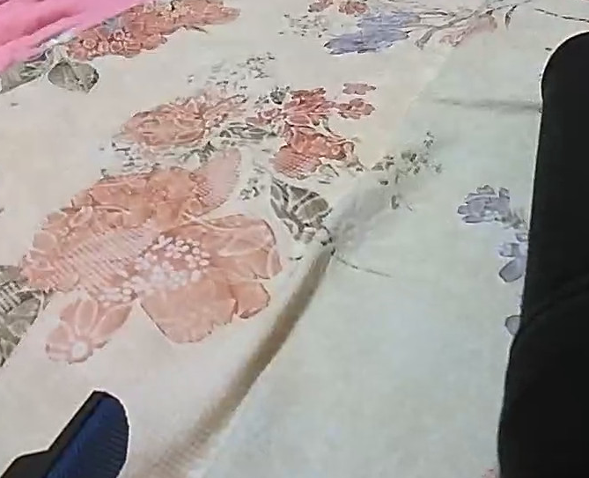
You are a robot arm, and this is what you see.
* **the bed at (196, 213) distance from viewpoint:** 20.3 centimetres
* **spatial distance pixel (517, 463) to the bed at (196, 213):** 14.7 centimetres
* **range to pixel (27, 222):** 20.8 centimetres
